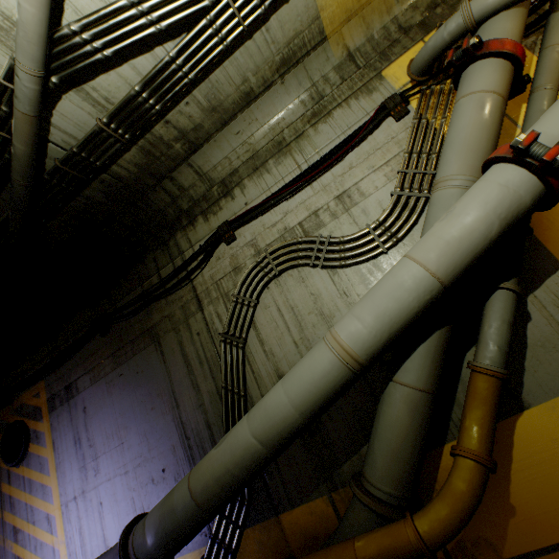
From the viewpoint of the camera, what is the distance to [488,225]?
7.81ft

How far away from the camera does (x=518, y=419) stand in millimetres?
2954

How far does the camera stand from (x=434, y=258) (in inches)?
97.2

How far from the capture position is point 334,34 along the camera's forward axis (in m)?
4.45

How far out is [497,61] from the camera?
3.09m

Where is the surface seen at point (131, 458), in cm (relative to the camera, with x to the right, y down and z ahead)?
(-233, 283, 484)

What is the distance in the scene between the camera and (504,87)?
3073 mm

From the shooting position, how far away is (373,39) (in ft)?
14.9

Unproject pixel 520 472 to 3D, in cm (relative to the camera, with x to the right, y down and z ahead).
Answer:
(231, 185, 286)

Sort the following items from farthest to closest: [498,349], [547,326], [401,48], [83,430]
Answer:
[83,430], [401,48], [547,326], [498,349]

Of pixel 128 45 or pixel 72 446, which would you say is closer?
pixel 128 45

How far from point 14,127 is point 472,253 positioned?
496cm

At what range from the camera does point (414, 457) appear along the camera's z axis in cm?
269

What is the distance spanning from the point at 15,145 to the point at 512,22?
5.64 m

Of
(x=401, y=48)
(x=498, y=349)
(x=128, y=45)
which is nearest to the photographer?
(x=498, y=349)

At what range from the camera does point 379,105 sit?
423cm

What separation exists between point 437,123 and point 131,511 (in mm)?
7014

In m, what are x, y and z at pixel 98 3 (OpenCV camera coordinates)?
(-1.84, -2.80, 3.20)

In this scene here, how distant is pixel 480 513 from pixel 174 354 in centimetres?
430

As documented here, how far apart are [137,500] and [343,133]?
20.6ft

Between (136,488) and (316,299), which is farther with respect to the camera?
(136,488)

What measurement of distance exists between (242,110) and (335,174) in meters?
1.83
